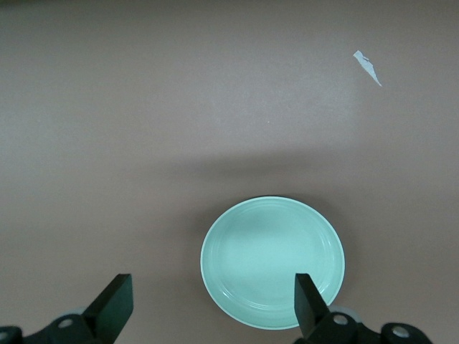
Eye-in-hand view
If the hand keeps moving straight where it points, how far until the fingertips are level with the green plate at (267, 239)?
[A] 414 mm [B] 72 mm [C] 129 mm [D] 232 mm
[D]
The green plate right of the gripper?
[A] No [B] Yes
[B]
